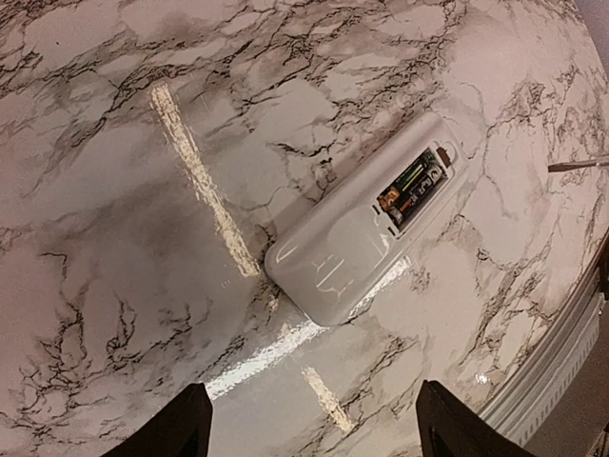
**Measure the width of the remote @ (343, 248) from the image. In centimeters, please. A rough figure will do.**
5 cm

